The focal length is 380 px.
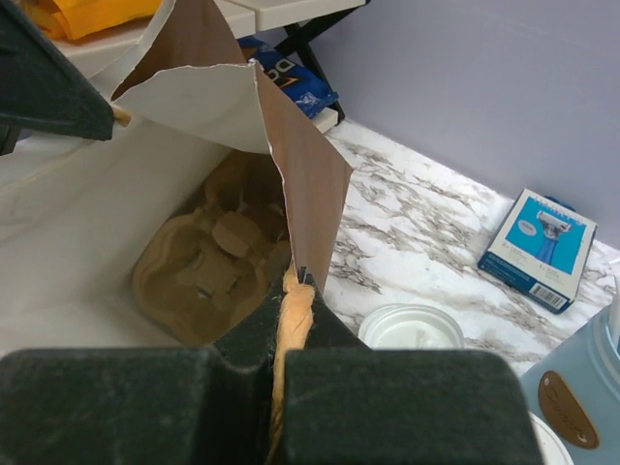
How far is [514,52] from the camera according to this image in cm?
53.2

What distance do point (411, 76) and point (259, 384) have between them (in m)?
0.672

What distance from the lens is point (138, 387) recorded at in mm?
32

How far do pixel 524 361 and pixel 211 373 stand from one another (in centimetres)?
47.0

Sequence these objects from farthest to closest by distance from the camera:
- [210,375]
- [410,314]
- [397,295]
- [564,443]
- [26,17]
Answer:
[397,295], [410,314], [564,443], [26,17], [210,375]

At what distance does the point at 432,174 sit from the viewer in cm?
65.1

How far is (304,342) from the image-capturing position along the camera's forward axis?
0.084 meters

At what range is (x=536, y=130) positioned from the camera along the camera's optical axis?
56.9 cm

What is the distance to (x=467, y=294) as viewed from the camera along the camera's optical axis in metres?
0.475

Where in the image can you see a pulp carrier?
(208, 266)

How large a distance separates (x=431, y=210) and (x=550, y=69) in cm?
24.9

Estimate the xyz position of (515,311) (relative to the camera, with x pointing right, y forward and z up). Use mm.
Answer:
(252, 467, -95)

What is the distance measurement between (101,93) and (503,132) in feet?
1.966

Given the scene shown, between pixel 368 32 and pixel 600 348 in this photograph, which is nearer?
pixel 600 348

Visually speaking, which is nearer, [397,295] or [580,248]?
[397,295]

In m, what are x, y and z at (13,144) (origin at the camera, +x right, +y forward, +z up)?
(-0.109, 0.137, 0.033)

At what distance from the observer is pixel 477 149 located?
63.7 centimetres

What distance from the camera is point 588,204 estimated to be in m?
0.580
